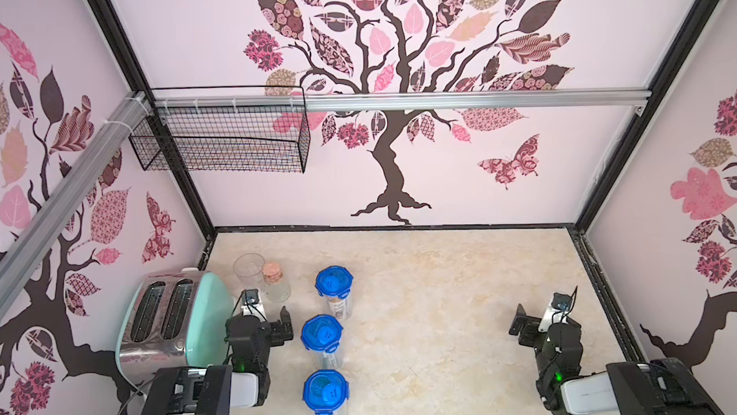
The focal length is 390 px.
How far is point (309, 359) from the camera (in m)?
0.937
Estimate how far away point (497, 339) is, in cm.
99.9
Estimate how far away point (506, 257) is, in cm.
116.0
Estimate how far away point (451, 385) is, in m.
0.917
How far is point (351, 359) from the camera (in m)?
0.957
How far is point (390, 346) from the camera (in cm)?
97.6
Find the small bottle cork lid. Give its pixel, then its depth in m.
(272, 272), 0.991 m
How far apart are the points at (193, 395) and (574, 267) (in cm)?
103.5
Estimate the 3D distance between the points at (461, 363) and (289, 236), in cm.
64.6
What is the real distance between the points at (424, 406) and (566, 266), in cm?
60.5
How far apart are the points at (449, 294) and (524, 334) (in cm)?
26.6
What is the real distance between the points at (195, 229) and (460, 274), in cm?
81.7
